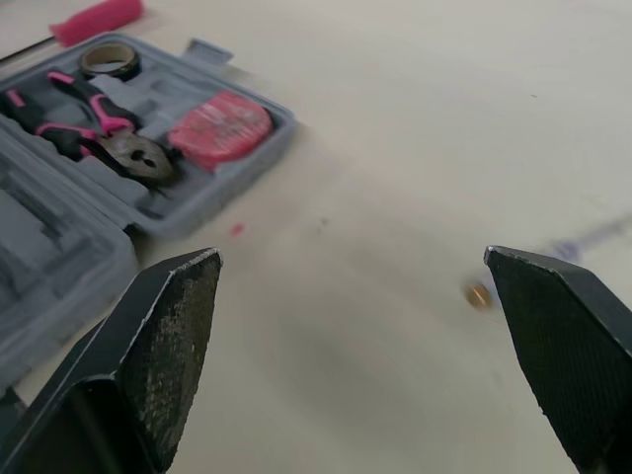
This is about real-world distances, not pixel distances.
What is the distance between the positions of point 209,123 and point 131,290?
205mm

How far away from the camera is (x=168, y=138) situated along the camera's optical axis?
255mm

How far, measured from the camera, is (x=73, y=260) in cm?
19.3

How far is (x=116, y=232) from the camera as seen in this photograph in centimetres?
20.1

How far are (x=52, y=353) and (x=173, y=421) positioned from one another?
0.141m

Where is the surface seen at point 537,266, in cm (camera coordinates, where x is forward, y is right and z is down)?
(7.9, 4.5, 0.6)

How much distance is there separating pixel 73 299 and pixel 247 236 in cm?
8.9

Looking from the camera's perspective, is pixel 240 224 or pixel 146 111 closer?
pixel 240 224

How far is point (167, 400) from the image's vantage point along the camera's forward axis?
0.215 feet

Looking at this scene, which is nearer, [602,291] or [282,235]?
[602,291]

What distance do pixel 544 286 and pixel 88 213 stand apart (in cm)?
21.7

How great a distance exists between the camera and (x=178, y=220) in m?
0.203

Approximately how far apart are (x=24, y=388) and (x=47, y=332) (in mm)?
24

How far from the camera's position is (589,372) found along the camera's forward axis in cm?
6.3

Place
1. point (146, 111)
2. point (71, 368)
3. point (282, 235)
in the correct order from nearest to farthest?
1. point (71, 368)
2. point (282, 235)
3. point (146, 111)

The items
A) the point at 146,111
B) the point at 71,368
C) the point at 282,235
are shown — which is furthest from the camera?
the point at 146,111

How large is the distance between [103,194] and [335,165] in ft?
0.457

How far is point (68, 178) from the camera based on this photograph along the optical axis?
8.88 inches

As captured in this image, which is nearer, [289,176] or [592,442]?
[592,442]

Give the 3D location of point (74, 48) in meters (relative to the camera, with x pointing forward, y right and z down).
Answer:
(0.308, -0.196, -0.152)

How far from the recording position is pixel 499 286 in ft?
0.313

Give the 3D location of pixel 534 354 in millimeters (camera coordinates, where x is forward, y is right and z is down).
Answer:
(79, 45, 24)

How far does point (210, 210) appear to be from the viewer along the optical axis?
22.2 centimetres
